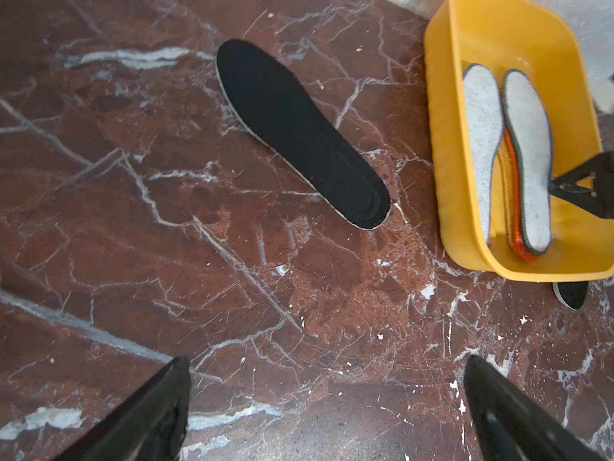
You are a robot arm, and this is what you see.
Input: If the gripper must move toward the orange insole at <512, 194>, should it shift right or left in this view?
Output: right
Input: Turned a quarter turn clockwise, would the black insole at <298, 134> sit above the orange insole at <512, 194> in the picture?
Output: yes
